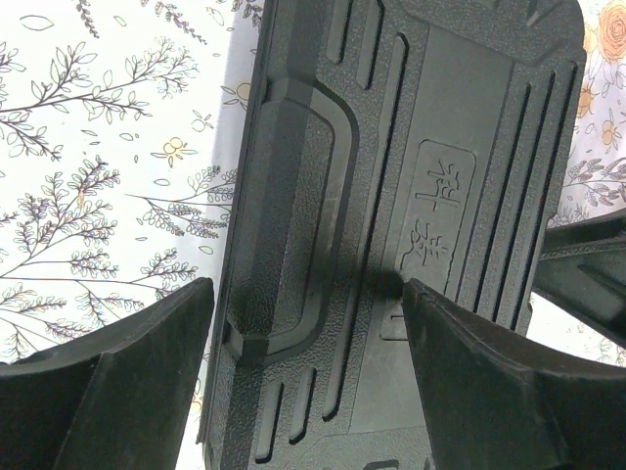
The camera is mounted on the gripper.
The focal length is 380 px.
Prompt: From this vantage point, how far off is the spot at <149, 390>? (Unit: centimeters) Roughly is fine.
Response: About 9 cm

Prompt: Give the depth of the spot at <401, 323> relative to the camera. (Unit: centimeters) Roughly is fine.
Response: About 15 cm

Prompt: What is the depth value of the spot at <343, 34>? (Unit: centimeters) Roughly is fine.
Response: About 12 cm

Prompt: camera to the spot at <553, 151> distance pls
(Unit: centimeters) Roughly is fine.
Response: About 17 cm

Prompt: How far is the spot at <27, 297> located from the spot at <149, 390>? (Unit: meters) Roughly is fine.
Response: About 0.10 m

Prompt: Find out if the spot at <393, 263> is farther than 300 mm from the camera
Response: No

